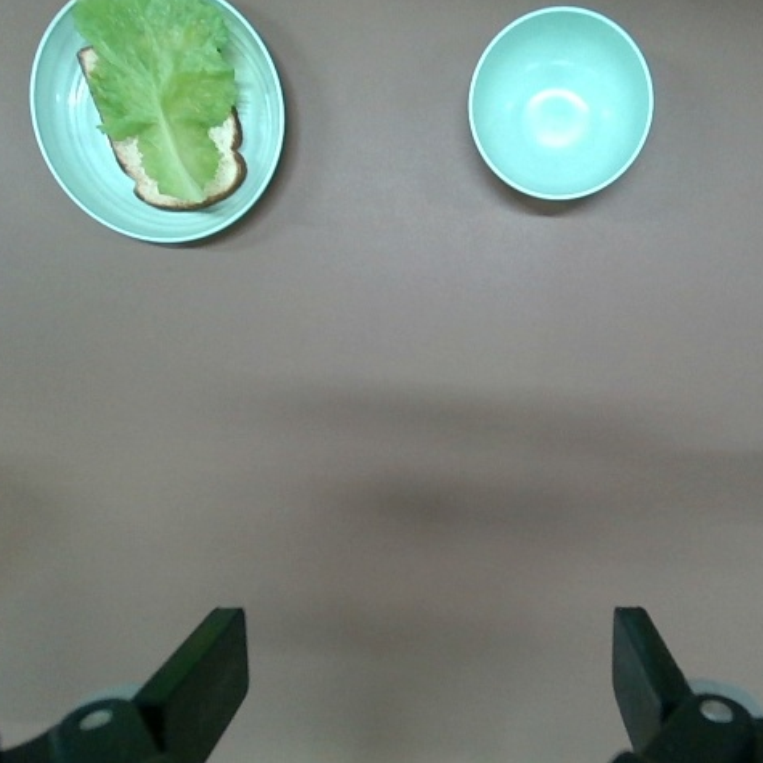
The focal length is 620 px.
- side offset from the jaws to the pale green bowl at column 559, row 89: 8 centimeters to the right.
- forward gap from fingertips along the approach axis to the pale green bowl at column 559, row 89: 35 centimeters.
